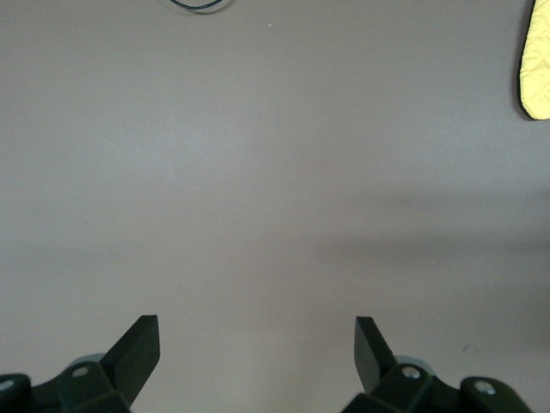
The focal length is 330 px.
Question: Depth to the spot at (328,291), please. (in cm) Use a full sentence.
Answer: The spot at (328,291) lies at roughly 61.7cm from the camera.

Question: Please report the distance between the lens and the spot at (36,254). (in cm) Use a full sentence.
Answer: Measured from the camera, the spot at (36,254) is 64.2cm away.

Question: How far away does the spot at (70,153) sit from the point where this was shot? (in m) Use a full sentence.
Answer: The camera is separated from the spot at (70,153) by 0.615m.

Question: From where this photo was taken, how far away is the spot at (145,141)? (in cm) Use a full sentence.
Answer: The estimated depth of the spot at (145,141) from the camera is 60.5cm.

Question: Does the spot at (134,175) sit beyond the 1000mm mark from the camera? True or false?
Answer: false

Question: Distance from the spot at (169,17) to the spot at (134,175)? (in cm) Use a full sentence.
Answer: Between the spot at (134,175) and the spot at (169,17), the distance is 28.6cm.

